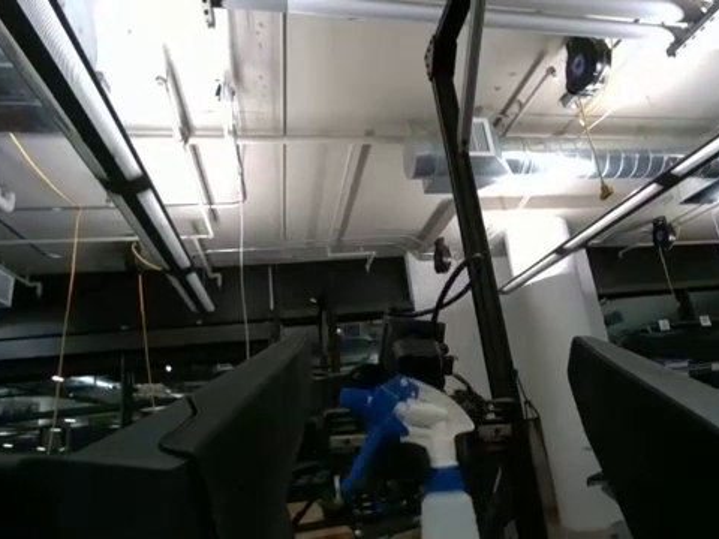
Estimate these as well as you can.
Check the photo: how much farther is the spot at pixel (x=432, y=256) than the spot at pixel (x=671, y=21)? Answer in metres.
=> by 3.20 m
Check the photo: how much farther is the spot at pixel (x=381, y=151) than the spot at pixel (x=285, y=416)? Answer in metres.
=> by 3.46 m
Check the photo: how much farther is the spot at pixel (x=80, y=397) than the spot at pixel (x=179, y=427)? Answer in metres.
=> by 4.34 m
Distance from camera to the spot at pixel (x=137, y=340): does it exceed 2 m?
=> yes
What's the 3D distance the spot at pixel (x=80, y=397) to the spot at pixel (x=285, y=416)? Answer in metres.
=> 5.06 m or so.
